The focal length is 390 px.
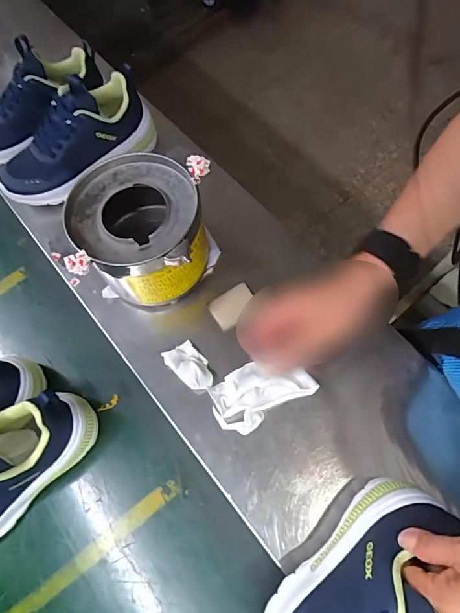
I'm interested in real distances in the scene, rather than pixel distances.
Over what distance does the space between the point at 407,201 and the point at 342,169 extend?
4.476 feet

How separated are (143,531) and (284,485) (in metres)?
0.159

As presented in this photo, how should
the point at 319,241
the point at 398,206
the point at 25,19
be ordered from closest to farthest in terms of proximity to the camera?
the point at 398,206 → the point at 25,19 → the point at 319,241

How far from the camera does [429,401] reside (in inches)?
18.21

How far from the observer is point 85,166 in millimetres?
513

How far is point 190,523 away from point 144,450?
0.306ft

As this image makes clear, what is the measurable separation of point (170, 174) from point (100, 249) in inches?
4.46

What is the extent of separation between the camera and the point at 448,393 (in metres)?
0.438

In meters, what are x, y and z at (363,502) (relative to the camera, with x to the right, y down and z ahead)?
(0.123, 0.179, 0.357)

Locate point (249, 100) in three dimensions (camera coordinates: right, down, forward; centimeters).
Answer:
(7.5, -78.1, 148.0)

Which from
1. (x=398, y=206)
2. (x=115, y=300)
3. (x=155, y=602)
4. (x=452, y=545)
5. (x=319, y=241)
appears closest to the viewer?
(x=452, y=545)

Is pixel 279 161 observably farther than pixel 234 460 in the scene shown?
Yes

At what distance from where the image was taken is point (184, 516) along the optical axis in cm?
41.9

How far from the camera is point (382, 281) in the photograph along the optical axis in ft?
1.058

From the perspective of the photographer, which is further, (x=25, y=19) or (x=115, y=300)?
(x=25, y=19)

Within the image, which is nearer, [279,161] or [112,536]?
[112,536]

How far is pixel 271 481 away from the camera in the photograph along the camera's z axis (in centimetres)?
40.8

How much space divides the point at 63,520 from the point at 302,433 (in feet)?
0.917

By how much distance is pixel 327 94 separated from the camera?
1.477 metres

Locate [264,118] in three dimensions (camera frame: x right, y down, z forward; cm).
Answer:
(13.0, -71.7, 149.0)

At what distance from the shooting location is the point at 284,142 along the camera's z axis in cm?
150.3

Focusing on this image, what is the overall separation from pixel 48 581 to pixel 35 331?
277 millimetres

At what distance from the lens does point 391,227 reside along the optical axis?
0.333 m
